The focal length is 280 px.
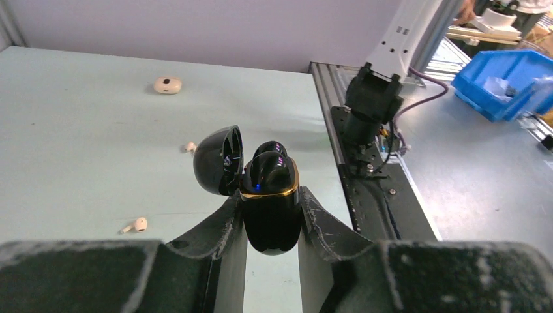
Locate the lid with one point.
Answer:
(218, 159)

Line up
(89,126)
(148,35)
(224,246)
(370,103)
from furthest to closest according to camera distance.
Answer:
1. (148,35)
2. (89,126)
3. (370,103)
4. (224,246)

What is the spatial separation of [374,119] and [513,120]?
1.583 ft

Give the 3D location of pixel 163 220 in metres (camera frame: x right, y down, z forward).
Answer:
(-0.156, 0.086, 0.379)

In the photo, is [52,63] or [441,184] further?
[52,63]

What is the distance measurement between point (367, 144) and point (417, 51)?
16.70 inches

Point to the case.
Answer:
(270, 225)

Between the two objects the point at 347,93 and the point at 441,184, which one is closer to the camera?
the point at 347,93

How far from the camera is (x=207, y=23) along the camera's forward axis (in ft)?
2.213

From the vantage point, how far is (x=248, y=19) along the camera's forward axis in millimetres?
675

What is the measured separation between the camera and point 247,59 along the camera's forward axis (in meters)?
0.743

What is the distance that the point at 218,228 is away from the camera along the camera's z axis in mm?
85

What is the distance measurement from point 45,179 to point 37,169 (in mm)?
28

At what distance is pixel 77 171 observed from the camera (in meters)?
0.416

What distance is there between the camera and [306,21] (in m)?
0.687

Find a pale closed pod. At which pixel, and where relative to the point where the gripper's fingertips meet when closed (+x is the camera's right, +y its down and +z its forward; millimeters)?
(167, 85), offset (-224, -165, 421)

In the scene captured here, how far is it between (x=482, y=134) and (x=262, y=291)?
28.82 inches

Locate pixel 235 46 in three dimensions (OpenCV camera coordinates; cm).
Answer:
(-11.1, -28.2, 71.7)

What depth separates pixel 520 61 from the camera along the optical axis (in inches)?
29.66

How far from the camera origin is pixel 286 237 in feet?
0.264
